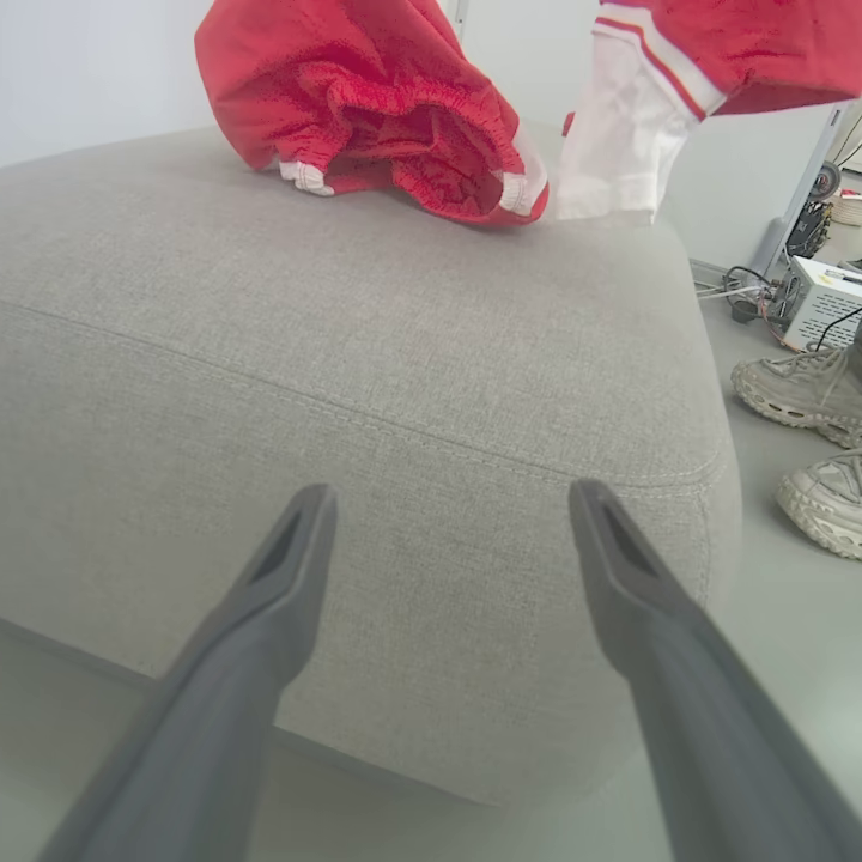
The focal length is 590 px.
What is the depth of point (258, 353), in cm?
27.1
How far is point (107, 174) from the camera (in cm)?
36.9
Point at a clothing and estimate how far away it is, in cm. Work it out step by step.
Location: (352, 99)
Opposite edges: (213, 112), (514, 112)
Apparent size = 514 - 213 = 301 px
True size ≈ 18.6 cm
Distance from the camera = focal length · true size / apparent size = 590 · 18.6 / 301 = 36.5 cm
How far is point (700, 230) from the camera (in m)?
1.478
